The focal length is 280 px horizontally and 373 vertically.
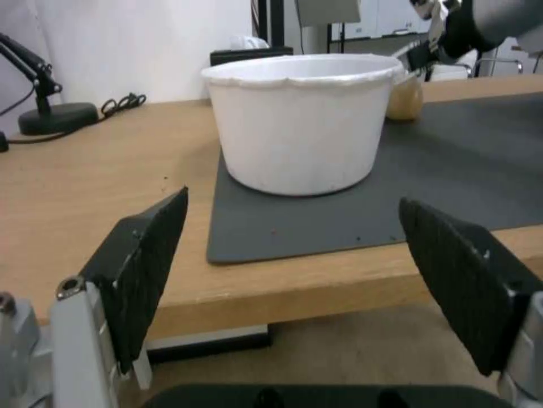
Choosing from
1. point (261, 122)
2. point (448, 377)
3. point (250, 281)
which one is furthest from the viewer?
point (448, 377)

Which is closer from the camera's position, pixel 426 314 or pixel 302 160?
pixel 302 160

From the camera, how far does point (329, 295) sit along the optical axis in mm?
199

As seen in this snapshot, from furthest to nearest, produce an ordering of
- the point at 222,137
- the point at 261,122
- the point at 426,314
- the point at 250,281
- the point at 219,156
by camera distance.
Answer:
the point at 426,314 → the point at 219,156 → the point at 222,137 → the point at 261,122 → the point at 250,281

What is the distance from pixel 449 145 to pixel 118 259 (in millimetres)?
424

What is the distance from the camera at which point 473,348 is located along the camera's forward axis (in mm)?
84

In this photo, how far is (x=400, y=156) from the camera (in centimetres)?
35.9

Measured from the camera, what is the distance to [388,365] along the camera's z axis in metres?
1.08

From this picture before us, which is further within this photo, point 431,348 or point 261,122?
point 431,348

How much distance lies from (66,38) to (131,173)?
546 millimetres

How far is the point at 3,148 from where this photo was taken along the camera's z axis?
0.46 m

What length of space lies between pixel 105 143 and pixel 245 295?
0.41m

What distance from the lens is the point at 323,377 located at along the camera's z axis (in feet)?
3.44

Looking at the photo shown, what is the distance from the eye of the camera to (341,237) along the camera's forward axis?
231 millimetres

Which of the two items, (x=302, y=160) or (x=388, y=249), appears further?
(x=302, y=160)

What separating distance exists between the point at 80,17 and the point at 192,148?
20.32 inches

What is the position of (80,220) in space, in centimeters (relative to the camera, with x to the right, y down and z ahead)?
(-19.5, 1.2, 27.7)

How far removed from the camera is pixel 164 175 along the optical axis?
0.35 meters

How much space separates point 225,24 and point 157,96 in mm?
235

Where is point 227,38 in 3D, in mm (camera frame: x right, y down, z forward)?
(-114, -330, 722)

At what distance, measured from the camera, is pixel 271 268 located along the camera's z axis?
210 mm

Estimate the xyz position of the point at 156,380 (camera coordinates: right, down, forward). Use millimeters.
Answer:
(-452, 522, 1078)

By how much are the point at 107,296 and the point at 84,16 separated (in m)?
0.82
